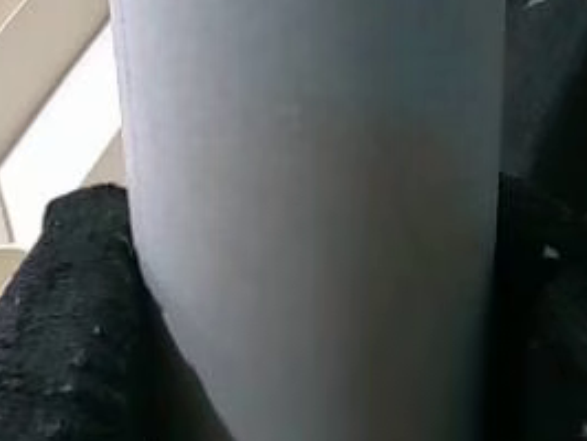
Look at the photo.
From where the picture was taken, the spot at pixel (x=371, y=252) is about 7 centimetres away.
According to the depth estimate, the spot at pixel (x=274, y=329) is 7 centimetres from the camera.
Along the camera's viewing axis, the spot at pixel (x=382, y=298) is 7 centimetres out.
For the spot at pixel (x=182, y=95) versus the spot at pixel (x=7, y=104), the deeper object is the spot at pixel (x=7, y=104).
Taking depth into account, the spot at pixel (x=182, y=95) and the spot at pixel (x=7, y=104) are 28 centimetres apart.
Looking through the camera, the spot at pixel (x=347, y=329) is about 7 centimetres away.
